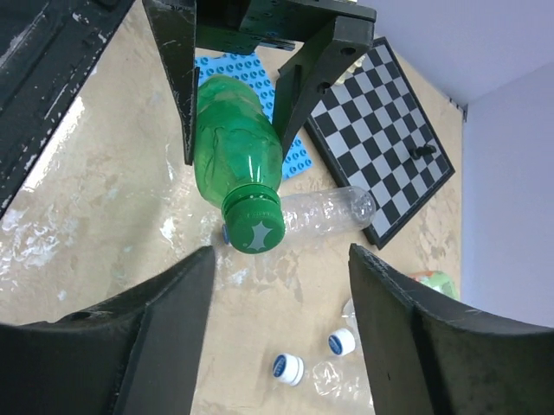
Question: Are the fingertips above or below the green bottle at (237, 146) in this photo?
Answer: below

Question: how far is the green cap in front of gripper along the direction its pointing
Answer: 24 mm

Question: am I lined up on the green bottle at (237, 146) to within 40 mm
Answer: yes

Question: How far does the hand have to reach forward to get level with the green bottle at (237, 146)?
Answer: 71 mm

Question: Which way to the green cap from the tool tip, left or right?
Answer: left

